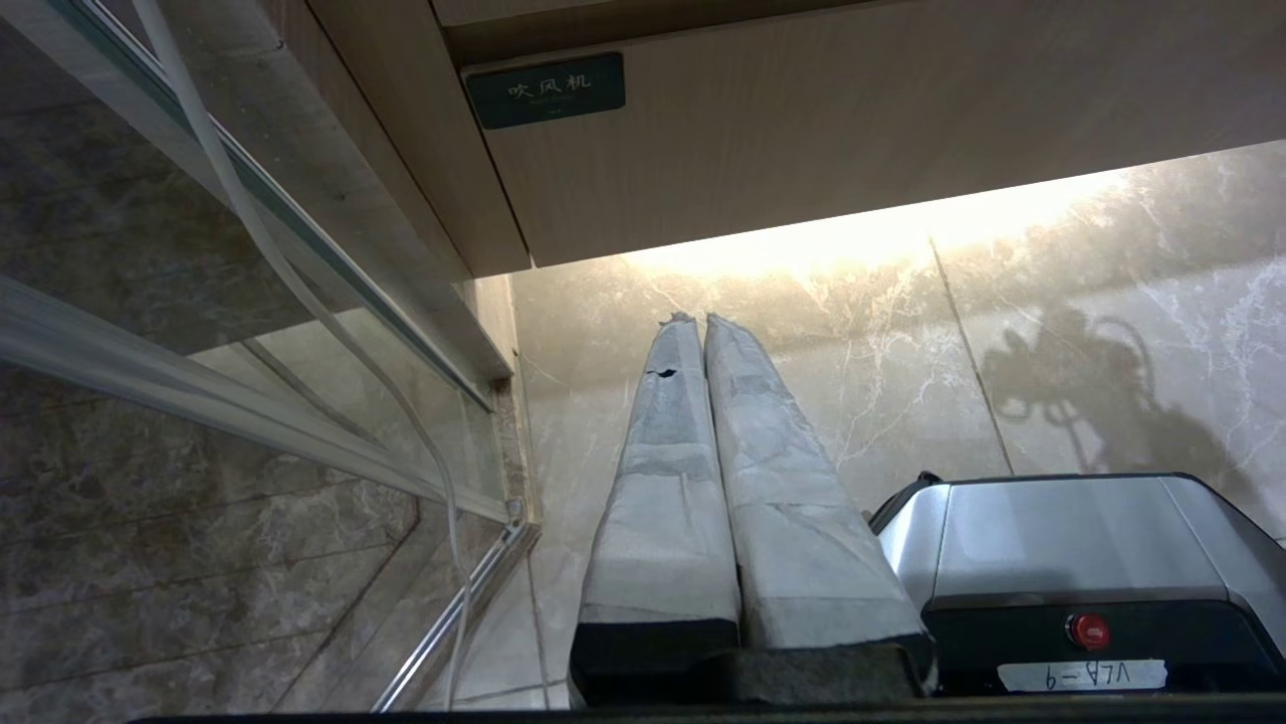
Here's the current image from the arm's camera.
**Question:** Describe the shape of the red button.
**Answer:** Round

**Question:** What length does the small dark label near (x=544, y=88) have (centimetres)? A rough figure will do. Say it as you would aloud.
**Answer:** nine centimetres

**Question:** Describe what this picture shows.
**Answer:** Two gripper fingers wrapped in pale, worn material point towards a wooden cabinet over a lit tiled floor, with a glass partition on the left and a silver and black machine with a red button on the right.

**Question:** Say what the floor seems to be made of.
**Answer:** The floor seems to be made of marble-patterned tiles.

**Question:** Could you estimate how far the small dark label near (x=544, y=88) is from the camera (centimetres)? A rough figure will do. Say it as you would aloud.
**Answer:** thirty-eight centimetres

